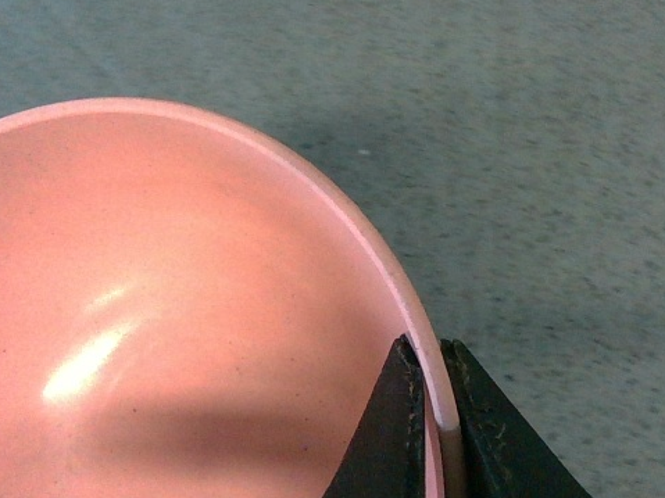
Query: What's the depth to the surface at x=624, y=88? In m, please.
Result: About 0.237 m from the camera.
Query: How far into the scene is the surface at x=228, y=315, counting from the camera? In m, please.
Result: 0.141 m from the camera.
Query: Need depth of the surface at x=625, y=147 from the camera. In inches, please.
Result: Approximately 8.9 in.
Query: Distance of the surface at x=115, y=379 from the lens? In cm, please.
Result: The depth is 14.8 cm.
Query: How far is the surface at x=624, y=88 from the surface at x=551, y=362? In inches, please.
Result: Best guess: 5.1 in.
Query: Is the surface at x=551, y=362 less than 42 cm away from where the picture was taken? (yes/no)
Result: yes
